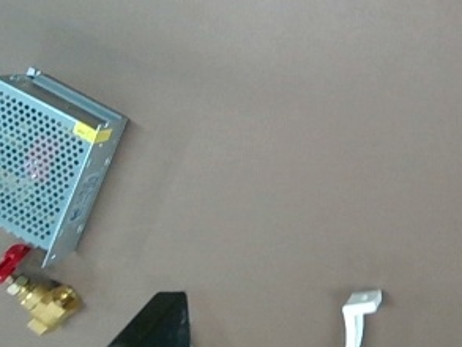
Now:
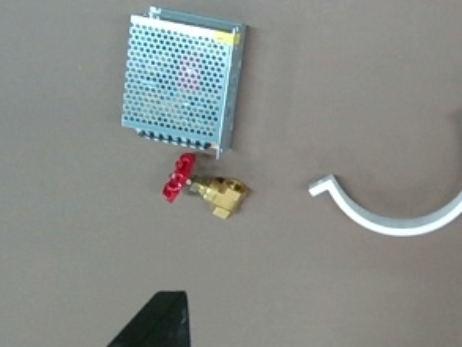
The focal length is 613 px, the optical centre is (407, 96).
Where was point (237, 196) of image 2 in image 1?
[60, 312]
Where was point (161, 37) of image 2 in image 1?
[17, 110]
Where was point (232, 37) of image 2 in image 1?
[96, 133]
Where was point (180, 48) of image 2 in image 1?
[34, 129]
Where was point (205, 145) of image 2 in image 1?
[39, 244]
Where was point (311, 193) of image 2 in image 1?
hidden
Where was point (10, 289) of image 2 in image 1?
out of view
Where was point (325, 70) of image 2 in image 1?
[202, 195]
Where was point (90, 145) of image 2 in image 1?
out of view
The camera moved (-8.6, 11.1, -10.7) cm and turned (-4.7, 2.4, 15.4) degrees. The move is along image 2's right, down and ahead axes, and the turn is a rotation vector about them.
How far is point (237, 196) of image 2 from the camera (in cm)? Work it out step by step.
In image 1: (60, 312)
Lens distortion: small
With the camera's turn undone = (60, 312) rotated by (4.7, -2.4, -15.4) degrees = (100, 348)
Shift in y = 348 - 196 = 152 px
Pixels from centre = 348 - 96 = 252 px
Depth = (focal length · move down - pixels from centre · move ahead) / shift = (613 · 11.1 - 252 · (-10.7)) / 152 = (6804.3 - (-2696.4)) / 152 = 9500.7 / 152 = 62.5 cm
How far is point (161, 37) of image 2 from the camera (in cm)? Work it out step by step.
In image 1: (17, 110)
Lens distortion: small
With the camera's turn undone = (17, 110) rotated by (4.7, -2.4, -15.4) degrees = (-6, 169)
Shift in x = -6 - 161 = -167 px
Pixels from centre = -6 - 407 = -413 px
Depth = (focal length · move right - pixels from centre · move ahead) / shift = (613 · (-8.6) - (-413) · (-10.7)) / (-167) = (-5271.8 - 4419.1) / (-167) = -9690.9 / (-167) = 58.0 cm
